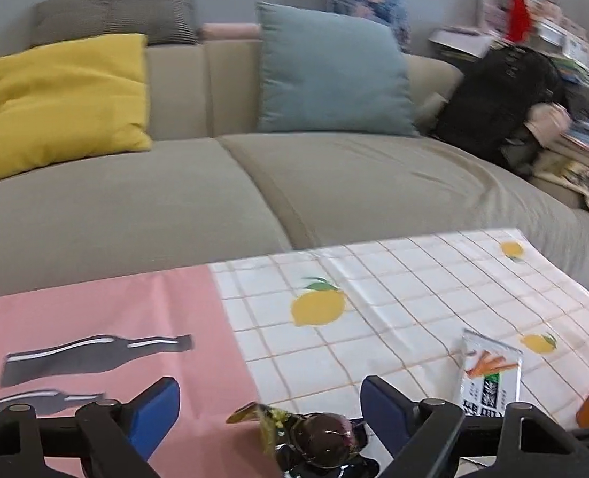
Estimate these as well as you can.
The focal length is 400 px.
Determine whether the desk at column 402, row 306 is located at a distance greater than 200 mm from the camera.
yes
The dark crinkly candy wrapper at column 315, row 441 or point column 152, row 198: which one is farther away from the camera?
point column 152, row 198
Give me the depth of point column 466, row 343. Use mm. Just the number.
323
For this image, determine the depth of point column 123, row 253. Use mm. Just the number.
447
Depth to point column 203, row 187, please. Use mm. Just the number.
630
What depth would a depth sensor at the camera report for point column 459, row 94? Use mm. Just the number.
1045
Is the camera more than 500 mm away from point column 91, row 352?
no
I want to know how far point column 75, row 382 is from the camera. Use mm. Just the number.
260
